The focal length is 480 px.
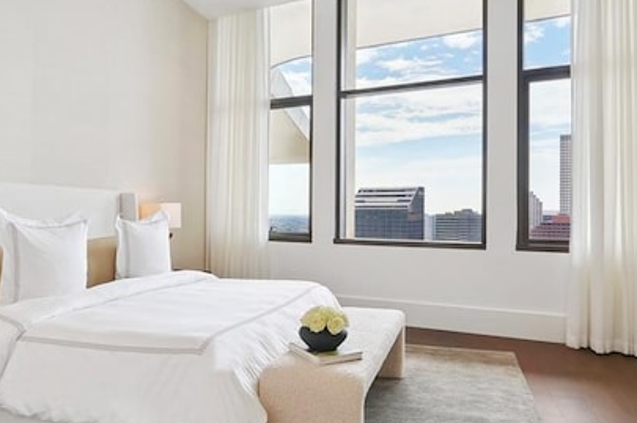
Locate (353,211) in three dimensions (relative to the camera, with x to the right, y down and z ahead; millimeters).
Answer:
(342, 2, 4846)

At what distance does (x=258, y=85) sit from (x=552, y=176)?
2.87 meters

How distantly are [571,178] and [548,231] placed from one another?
489 millimetres

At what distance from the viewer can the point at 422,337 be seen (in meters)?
3.99

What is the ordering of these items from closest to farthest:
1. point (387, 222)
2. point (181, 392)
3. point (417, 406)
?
point (181, 392) → point (417, 406) → point (387, 222)

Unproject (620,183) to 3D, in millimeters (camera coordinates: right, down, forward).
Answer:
(2216, -206, 3602)

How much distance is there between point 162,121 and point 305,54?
1645 millimetres

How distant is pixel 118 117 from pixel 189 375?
2.84 meters

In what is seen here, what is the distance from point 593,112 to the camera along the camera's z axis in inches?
146

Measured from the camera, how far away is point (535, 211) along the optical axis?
410 cm

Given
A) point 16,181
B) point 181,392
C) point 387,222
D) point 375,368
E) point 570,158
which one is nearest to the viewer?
point 181,392

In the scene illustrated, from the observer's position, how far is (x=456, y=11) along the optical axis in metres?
4.46

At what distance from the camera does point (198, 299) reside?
2.58 m

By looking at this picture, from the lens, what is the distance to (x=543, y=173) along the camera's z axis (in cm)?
408

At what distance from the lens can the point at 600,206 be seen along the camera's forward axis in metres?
3.67

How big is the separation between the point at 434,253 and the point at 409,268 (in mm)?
267

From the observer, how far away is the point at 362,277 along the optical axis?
15.2 ft

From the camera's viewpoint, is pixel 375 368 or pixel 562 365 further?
pixel 562 365

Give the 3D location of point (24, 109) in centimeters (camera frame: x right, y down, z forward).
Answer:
(-190, -66, 306)

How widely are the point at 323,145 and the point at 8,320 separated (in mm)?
3300

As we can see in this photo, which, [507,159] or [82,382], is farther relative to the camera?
[507,159]

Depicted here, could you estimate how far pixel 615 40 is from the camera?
12.0ft

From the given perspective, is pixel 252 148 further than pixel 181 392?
Yes
